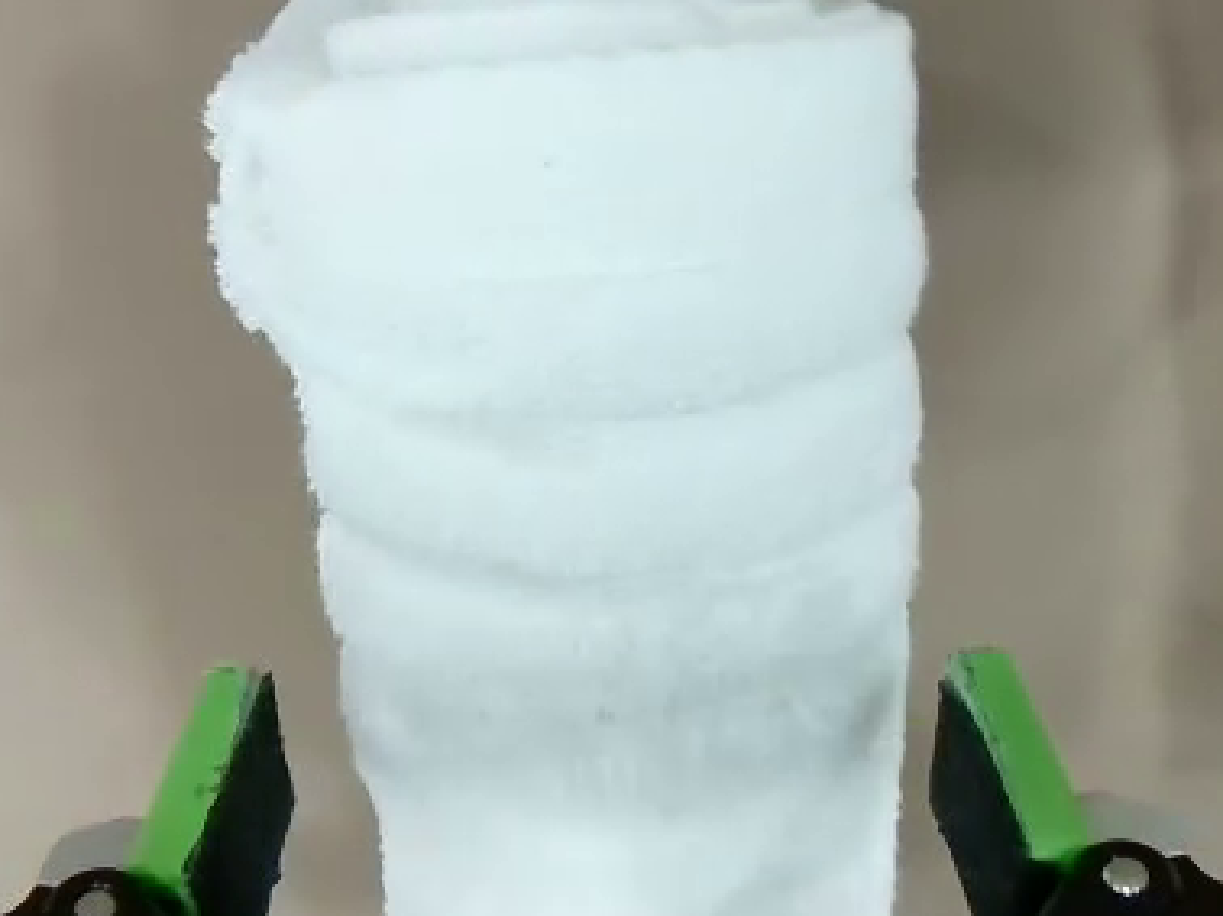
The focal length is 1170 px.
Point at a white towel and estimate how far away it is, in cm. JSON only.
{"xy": [600, 535], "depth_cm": 12.3}
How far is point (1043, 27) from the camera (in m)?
0.179
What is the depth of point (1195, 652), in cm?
22.2
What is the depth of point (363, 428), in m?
0.124
